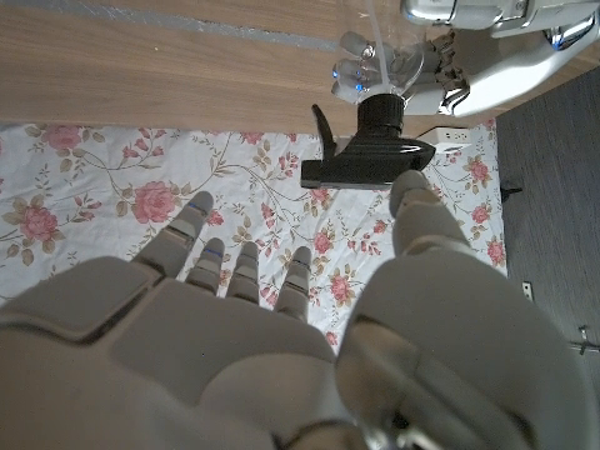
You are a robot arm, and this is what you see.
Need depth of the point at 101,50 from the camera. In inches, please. About 13.6 in
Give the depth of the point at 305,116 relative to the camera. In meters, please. About 0.625 m
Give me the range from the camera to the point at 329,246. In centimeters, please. About 70.7 cm
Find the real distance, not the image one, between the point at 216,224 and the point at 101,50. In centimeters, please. About 33.1 cm
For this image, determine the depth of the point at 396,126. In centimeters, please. About 19.3 cm
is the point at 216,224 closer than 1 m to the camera Yes
